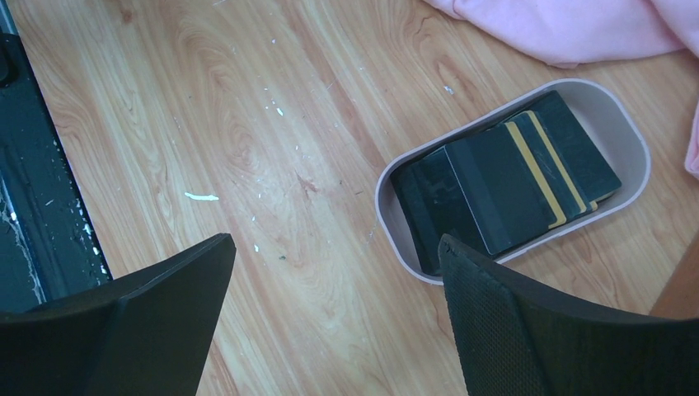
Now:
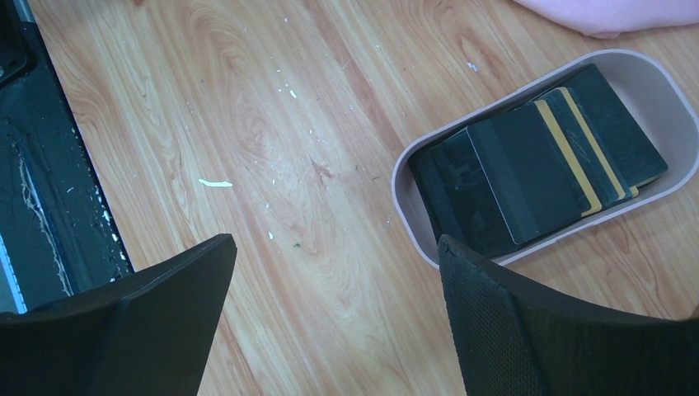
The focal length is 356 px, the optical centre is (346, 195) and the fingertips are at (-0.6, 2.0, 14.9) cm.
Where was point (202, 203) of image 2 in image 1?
[188, 216]
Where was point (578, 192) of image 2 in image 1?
[545, 206]
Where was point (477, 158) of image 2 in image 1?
[454, 175]
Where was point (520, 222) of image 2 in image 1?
[494, 234]
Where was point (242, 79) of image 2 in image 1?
[230, 96]
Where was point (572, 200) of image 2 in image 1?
[540, 214]
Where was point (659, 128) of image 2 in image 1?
[613, 149]
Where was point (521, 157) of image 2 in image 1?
[494, 174]
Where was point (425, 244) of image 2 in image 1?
[407, 255]
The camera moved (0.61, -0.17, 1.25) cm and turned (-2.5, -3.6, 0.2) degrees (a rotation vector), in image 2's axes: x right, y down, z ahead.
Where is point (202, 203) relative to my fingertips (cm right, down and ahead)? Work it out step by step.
Match in image 1: (188, 216)
Lens distortion: small
With the camera's turn undone = (188, 216) rotated by (2.5, 3.6, -0.2) degrees = (214, 201)
Parallax in x = 214 - 202 = 12 px
Pixels from centre = 214 - 346 = -132 px
Depth = (focal length · move right - pixels from centre · move ahead) / parallax = (356 · 0.61 - (-132) · 1.25) / 12 = (217.16 - (-165)) / 12 = 382.16 / 12 = 31.8 cm
Right of the camera = (x - centre x) · depth / focal length = (202 - 346) · 31.8 / 356 = -12.9 cm
Down from the camera = (y - centre y) · depth / focal length = (203 - 195) · 31.8 / 356 = 0.7 cm
From the fingertips = (right, down, depth) - fingertips = (-12.9, 0.7, 31.8) - (-0.6, 2.0, 14.9) = (-12.3, -1.3, 16.9) cm
Between the fingers? no
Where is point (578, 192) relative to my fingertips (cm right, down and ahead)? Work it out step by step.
Match in image 1: (545, 206)
Lens distortion: small
With the camera's turn undone = (545, 206) rotated by (2.5, 3.6, -0.2) degrees = (575, 190)
Parallax in x = 575 - 578 = -3 px, too small to triangulate
Estimated depth ≈ 23.7 cm
Right of the camera ≈ 15.6 cm
Down from the camera ≈ -0.2 cm
From the fingertips = (right, down, depth) - fingertips = (15.6, -0.2, 23.7) - (-0.6, 2.0, 14.9) = (16.2, -2.2, 8.8) cm
Between the fingers? no
